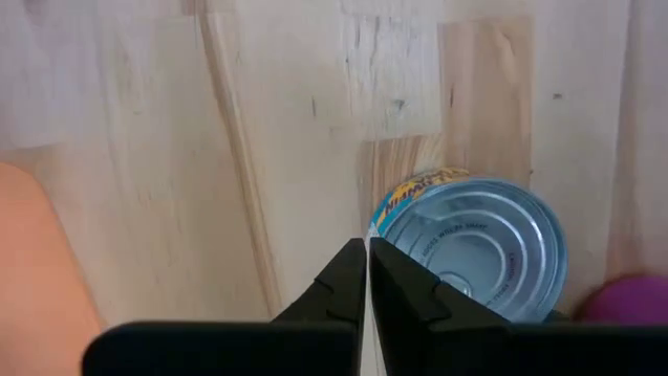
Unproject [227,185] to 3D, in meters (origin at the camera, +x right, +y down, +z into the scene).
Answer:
(-0.052, -0.001, 0.165)

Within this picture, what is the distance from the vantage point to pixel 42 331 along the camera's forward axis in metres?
0.180

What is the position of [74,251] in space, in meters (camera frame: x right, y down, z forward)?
(-0.130, 0.032, 0.170)

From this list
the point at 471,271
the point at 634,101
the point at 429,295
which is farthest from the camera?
the point at 634,101

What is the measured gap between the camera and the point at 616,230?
176 mm

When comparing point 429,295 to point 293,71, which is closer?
point 429,295

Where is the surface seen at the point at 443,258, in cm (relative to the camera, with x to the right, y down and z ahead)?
(4.3, 2.8, 13.2)

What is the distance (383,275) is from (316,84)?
100 mm

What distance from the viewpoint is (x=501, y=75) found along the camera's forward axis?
0.511 feet

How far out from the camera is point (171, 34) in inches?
5.81

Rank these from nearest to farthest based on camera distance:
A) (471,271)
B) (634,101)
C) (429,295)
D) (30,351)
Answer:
(429,295), (471,271), (634,101), (30,351)

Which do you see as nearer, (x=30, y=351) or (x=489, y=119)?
(x=489, y=119)

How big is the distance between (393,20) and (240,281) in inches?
5.76

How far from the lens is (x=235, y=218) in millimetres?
169

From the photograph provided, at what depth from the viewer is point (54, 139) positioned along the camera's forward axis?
0.515ft

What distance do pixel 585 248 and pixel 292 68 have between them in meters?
0.178

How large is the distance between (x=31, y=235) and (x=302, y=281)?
0.440 feet

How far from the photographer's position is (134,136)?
15.8 centimetres

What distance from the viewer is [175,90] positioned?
15.3 cm

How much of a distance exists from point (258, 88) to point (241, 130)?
0.068ft

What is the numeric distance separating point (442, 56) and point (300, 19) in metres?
0.065

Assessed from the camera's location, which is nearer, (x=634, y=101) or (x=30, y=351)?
(x=634, y=101)

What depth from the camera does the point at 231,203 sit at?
0.167 m
